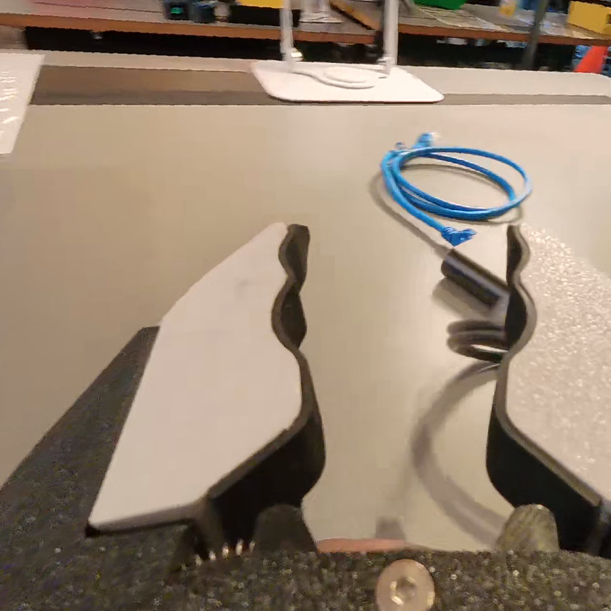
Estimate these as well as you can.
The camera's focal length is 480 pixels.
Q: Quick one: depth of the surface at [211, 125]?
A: 48.4 cm
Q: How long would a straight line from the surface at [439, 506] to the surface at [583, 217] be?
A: 30.2 cm
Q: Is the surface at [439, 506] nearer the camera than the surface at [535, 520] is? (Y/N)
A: N
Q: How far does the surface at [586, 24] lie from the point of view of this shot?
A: 214.1 cm
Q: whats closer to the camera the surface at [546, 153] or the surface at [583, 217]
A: the surface at [583, 217]
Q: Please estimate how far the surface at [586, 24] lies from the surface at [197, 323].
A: 292.0 cm
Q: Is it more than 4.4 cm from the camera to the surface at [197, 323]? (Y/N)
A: Y
